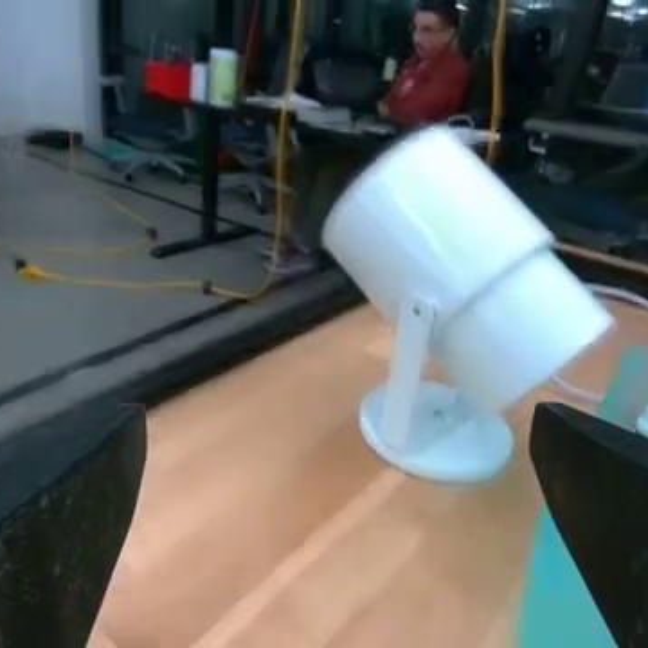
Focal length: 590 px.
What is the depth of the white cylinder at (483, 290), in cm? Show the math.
Real size ≈ 14.9 cm
Endpoints: (366, 169), (558, 369)
Size in pixels = √((558 - 366)² + (369 - 169)²) = 277 px
Depth = focal length × real size / size in pixels = 590 × 14.9 / 277 = 31.7 cm
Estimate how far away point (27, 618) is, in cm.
6.9
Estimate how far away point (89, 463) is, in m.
0.083
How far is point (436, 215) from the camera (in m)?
0.316
